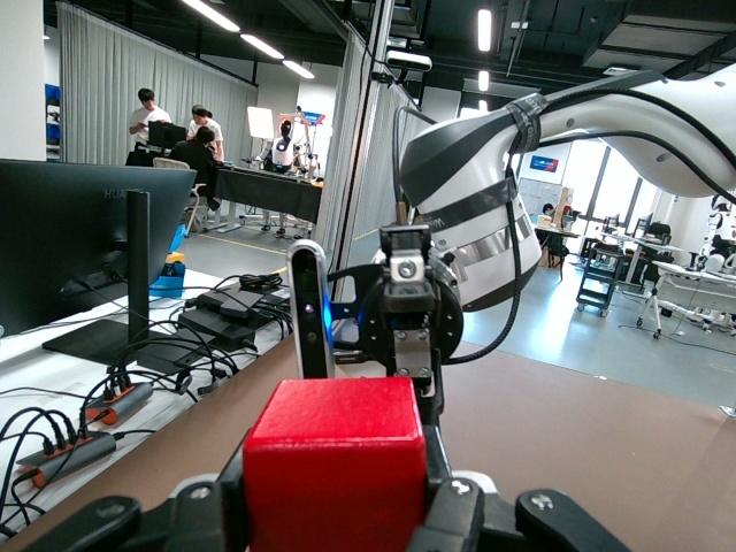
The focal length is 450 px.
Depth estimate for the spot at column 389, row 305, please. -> 32.8cm.
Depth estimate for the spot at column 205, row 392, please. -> 83.4cm.
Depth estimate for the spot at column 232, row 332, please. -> 104.5cm.
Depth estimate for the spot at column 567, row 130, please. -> 44.4cm.
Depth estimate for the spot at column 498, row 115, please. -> 43.2cm.
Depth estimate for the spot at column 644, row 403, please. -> 116.8cm.
